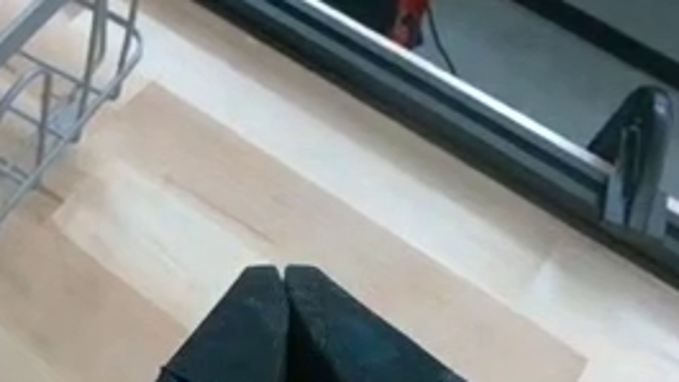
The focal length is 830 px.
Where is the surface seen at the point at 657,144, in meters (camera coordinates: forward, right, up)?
(0.369, 0.131, 0.020)

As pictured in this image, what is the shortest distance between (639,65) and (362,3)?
61.9cm

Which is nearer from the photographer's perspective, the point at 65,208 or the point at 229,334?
the point at 229,334

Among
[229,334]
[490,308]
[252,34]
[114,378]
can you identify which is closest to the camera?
[229,334]

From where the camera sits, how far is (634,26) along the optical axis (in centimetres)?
170.4

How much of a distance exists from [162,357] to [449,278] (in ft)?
0.404

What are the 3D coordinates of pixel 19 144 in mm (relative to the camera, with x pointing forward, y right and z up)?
(351, -140, 20)

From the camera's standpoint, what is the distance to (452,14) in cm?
164.4

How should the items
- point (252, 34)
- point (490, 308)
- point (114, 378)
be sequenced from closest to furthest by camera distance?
point (114, 378) → point (490, 308) → point (252, 34)

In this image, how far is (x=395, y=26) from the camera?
4.371ft

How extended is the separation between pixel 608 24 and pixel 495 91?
0.313 metres

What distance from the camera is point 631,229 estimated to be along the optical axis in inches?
14.04

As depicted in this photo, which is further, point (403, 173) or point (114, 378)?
point (403, 173)

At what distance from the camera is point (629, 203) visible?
363mm

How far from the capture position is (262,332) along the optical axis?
0.084m

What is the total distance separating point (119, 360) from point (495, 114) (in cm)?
19.7

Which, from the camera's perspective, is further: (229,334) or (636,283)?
(636,283)

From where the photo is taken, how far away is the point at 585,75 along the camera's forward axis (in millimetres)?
1612

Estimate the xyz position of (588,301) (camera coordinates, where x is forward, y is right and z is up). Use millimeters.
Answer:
(363, 101, -45)

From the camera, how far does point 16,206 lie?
33.7 centimetres

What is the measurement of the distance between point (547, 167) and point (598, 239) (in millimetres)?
37

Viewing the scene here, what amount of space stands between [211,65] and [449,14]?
1306mm

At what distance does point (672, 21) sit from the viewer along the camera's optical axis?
5.681ft
